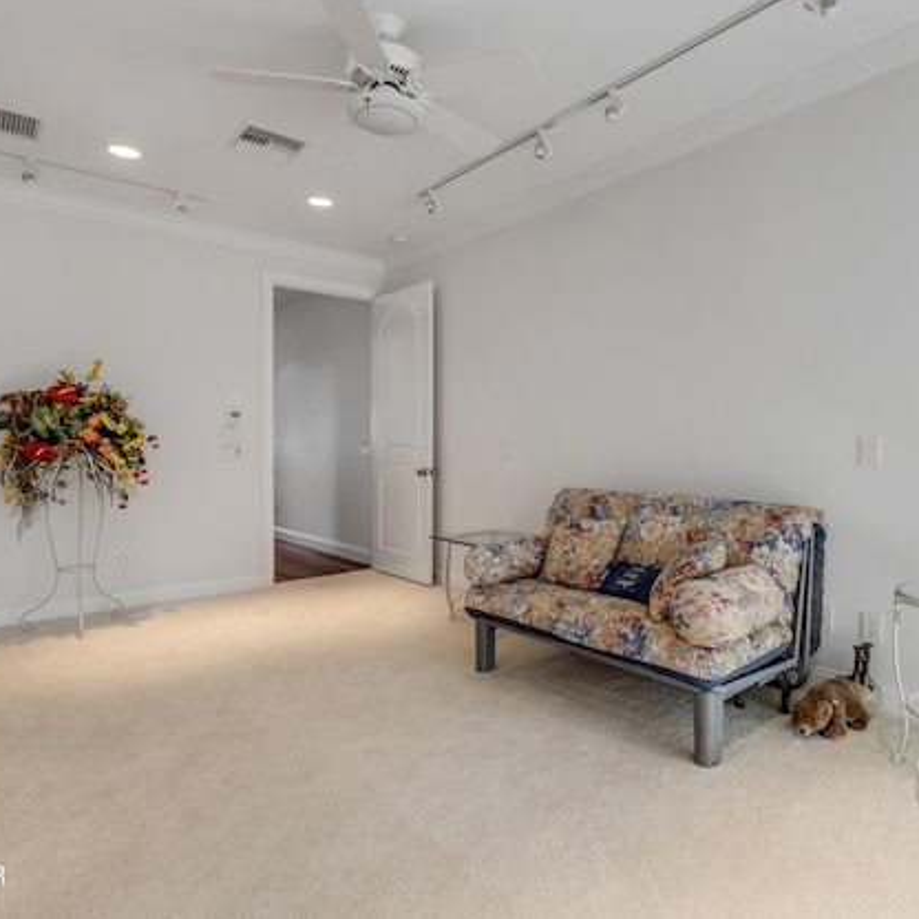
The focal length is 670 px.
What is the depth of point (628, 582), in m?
3.076
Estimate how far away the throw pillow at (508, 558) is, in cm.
331.9
